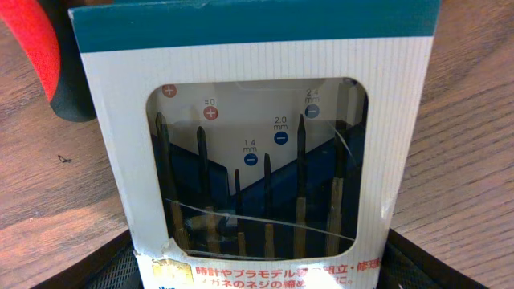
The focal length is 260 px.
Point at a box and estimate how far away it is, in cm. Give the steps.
Position in the image: (255, 93)
Endpoints: (106, 144), (409, 144)
Apparent span = 409 - 106 = 303 px
Real span ~ 7.2 cm
Distance from the camera = focal length * real span / apparent span = 260 * 7.2 / 303 = 6.2 cm
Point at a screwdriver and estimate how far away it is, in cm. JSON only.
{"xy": [299, 250], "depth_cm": 7.1}
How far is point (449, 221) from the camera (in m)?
0.097
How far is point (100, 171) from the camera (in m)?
0.090
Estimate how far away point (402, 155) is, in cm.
6.2
